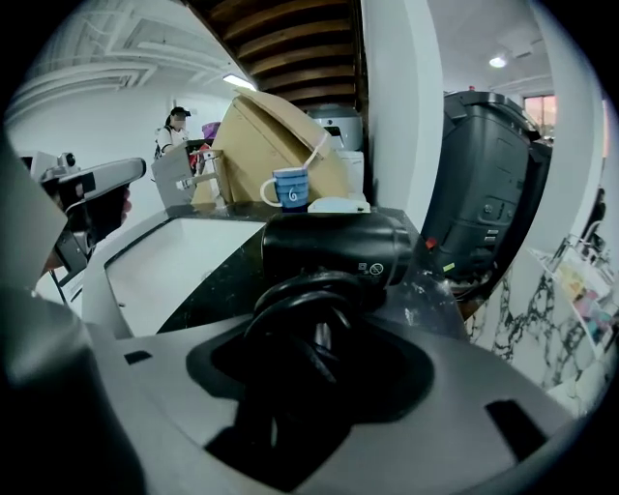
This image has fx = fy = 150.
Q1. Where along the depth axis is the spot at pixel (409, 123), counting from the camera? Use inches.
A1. 16.0 inches or so.

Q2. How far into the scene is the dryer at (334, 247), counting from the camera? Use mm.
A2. It's 108 millimeters away.

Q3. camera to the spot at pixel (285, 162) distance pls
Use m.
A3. Close to 0.321 meters.

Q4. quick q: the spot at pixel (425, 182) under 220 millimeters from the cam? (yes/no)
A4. No

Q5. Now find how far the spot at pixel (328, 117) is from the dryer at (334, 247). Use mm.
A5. Estimated: 1342 millimeters.

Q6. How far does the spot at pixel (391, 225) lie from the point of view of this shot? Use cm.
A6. Approximately 11.1 centimeters.

